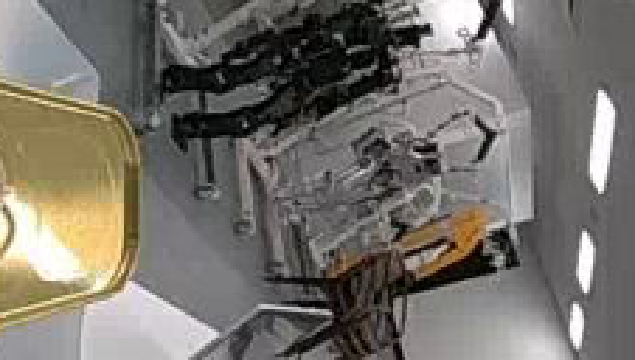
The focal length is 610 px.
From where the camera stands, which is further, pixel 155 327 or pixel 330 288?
pixel 330 288

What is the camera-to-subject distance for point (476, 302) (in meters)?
8.417

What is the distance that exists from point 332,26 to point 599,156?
3.376 meters

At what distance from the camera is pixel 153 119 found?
2.933 metres

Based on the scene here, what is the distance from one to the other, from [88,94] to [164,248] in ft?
8.151

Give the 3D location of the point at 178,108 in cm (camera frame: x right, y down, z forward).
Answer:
(-80.3, -41.1, 345.2)

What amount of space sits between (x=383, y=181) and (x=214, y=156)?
112.9cm

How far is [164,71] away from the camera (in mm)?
2981

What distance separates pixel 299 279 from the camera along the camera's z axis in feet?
13.403

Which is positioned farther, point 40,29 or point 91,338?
point 91,338

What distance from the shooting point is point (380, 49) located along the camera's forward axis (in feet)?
9.954

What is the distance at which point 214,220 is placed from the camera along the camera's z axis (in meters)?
3.608

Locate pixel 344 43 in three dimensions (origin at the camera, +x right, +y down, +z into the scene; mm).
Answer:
(118, -653, 2983)

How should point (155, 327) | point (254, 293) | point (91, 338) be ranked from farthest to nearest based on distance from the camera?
point (254, 293)
point (155, 327)
point (91, 338)

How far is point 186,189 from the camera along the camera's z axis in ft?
10.909

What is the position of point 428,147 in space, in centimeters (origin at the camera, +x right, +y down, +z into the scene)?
(68.8, -20.2, 398.2)

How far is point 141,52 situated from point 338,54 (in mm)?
1145

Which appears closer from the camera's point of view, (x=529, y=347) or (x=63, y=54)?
(x=63, y=54)

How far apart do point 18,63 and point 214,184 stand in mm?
2937

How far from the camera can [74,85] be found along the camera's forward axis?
44.4 centimetres

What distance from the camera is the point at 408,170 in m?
3.998

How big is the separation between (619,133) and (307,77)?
309.6 centimetres

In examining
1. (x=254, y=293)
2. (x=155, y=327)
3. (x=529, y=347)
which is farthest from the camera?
(x=529, y=347)
